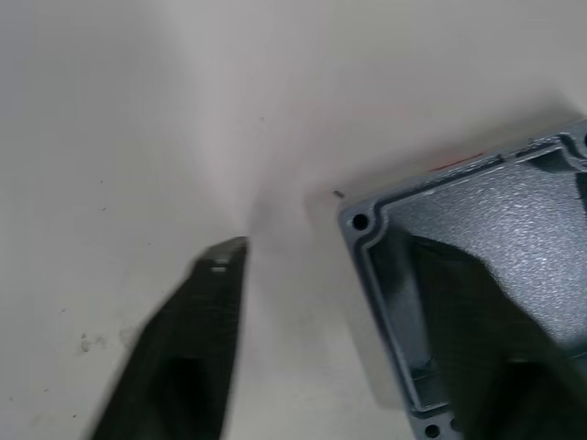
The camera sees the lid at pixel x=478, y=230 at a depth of 0.10m.
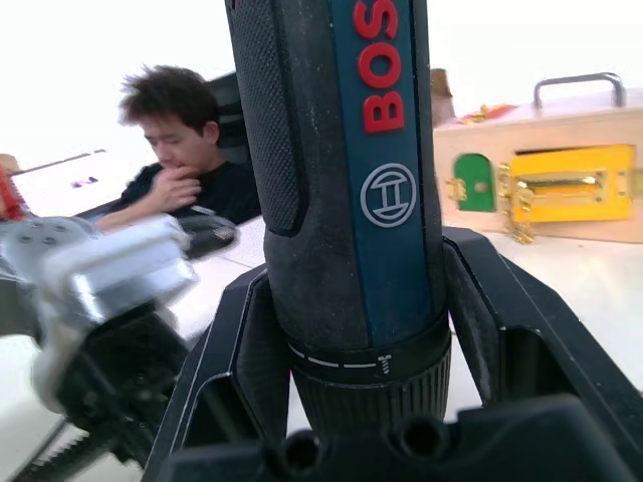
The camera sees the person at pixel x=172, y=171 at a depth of 0.87m.
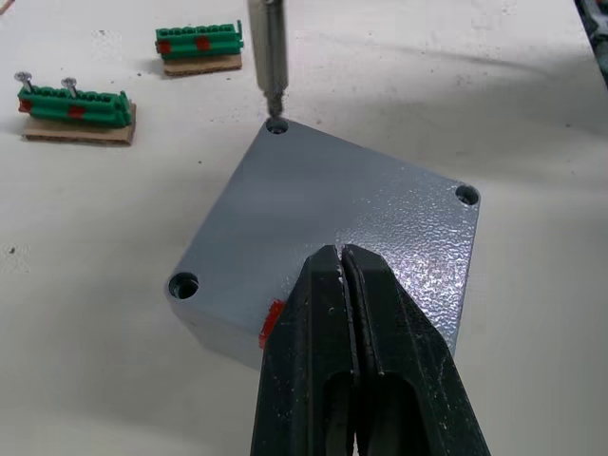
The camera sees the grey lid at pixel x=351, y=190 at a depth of 0.12m.
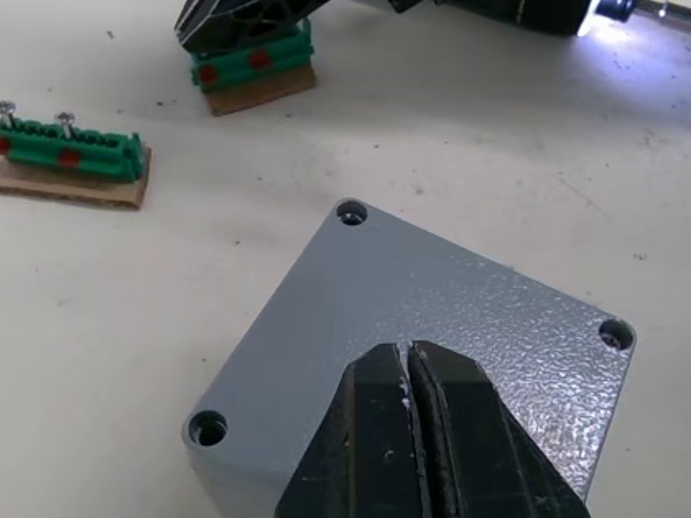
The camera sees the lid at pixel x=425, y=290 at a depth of 0.15m.
